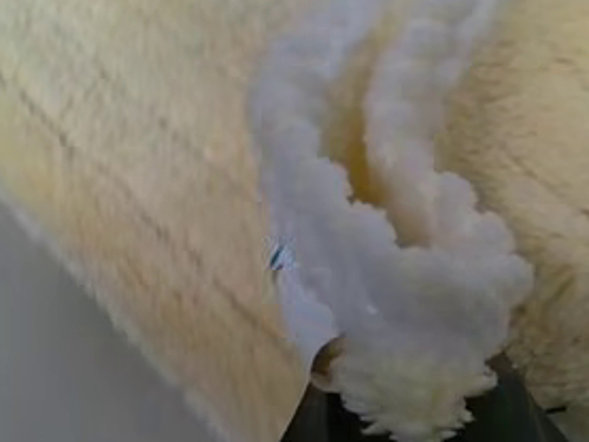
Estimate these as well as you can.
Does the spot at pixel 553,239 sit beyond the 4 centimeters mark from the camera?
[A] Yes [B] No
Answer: A
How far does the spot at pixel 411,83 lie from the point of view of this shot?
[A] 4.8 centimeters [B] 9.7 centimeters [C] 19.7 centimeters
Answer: B
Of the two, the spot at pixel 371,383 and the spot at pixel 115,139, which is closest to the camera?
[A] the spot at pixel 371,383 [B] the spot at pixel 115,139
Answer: A
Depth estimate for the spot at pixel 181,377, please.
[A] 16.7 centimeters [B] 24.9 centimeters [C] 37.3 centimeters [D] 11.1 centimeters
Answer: D
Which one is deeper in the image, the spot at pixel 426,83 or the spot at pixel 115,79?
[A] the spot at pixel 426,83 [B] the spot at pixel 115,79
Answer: B
